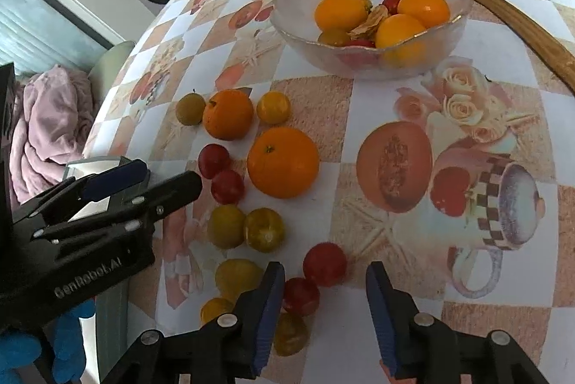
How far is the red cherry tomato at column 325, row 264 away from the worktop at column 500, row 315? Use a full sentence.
The vector from the red cherry tomato to the worktop has a length of 9.2 cm.
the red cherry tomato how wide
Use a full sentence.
A gripper closing on the red cherry tomato needs an opening of about 2.1 cm.
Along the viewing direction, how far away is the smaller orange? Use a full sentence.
In camera coordinates, the smaller orange has a depth of 15.6 cm.
